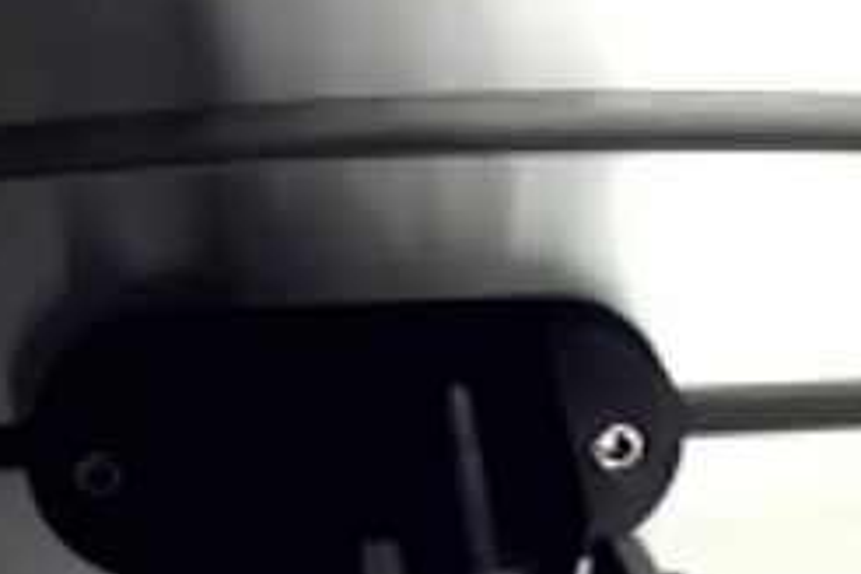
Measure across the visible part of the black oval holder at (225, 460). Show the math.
Real size: about 10.4 cm
Edge pixels: (27, 465), (680, 438)
Apparent size = sqrt((680 - 27)^2 + (465 - 438)^2) = 654 px
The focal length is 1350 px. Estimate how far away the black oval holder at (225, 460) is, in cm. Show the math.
Depth = focal length * real size / apparent size = 1350 * 10.4 / 654 = 21.5 cm
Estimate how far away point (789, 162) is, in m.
0.193
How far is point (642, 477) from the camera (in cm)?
20.8
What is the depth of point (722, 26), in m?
0.182
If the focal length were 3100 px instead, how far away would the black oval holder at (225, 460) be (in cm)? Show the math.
Depth = focal length * real size / apparent size = 3100 * 10.4 / 654 = 49.3 cm
